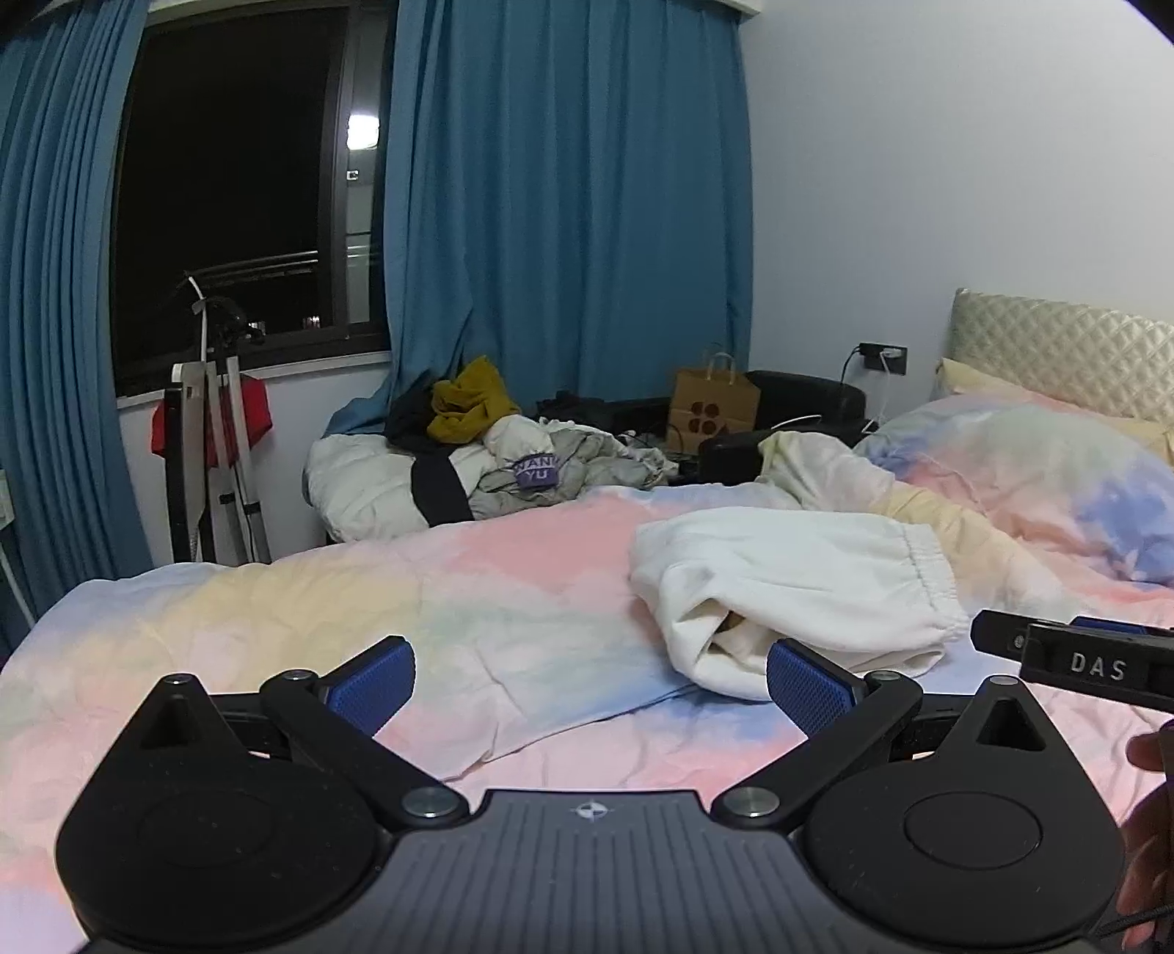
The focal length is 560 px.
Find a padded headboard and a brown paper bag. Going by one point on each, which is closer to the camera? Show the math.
Padded headboard: at (1021, 339), depth ~ 113.2 cm
Brown paper bag: at (715, 398), depth ~ 187.9 cm
Depths: 113.2 < 187.9
Answer: padded headboard
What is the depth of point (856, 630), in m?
0.508
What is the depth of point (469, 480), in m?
1.332
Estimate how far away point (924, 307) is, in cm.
149.8
